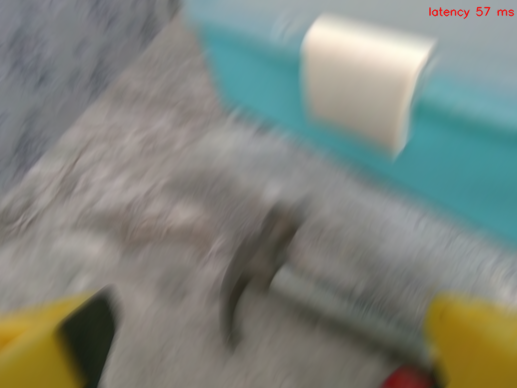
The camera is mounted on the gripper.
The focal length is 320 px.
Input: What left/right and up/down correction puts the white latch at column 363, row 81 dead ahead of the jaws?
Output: right by 3.9 cm; up by 5.8 cm
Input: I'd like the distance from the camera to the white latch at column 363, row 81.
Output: 12.7 cm
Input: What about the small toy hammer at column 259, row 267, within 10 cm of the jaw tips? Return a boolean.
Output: true
